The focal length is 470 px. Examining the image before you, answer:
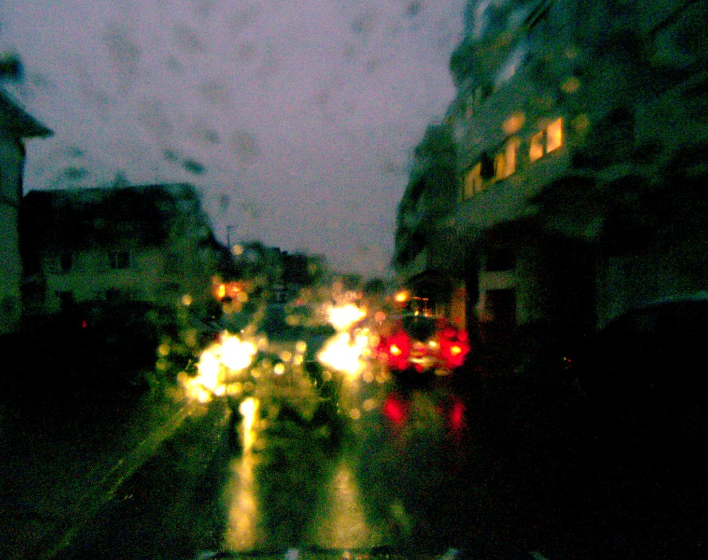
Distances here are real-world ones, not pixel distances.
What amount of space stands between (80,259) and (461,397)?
2716cm

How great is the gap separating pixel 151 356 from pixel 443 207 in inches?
775

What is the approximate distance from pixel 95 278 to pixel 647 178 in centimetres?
2819

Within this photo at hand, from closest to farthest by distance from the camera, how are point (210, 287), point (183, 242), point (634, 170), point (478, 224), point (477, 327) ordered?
point (634, 170), point (478, 224), point (477, 327), point (183, 242), point (210, 287)

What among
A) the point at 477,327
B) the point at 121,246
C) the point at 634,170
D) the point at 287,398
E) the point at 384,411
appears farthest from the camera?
the point at 121,246

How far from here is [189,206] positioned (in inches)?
1276

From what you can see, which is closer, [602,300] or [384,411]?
[384,411]

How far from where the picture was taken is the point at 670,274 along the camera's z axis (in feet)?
33.8

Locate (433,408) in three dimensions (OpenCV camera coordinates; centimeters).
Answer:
(134, 228, 842)

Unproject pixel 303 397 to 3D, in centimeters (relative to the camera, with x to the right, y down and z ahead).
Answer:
(-69, 154, 607)

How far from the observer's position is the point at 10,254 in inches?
521

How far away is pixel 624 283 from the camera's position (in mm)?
11592

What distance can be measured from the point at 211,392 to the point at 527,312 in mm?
10641

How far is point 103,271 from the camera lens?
27728 mm

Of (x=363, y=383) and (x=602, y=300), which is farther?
(x=602, y=300)

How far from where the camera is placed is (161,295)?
27712 mm

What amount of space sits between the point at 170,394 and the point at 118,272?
72.4 ft

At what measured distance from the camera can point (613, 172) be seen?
10.6 m

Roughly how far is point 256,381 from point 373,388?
3901 millimetres

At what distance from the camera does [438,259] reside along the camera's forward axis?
2530 cm

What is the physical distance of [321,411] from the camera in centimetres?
647

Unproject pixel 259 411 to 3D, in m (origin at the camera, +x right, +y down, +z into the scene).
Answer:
(-1.27, 1.74, 6.01)

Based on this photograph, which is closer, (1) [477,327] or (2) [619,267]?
(2) [619,267]
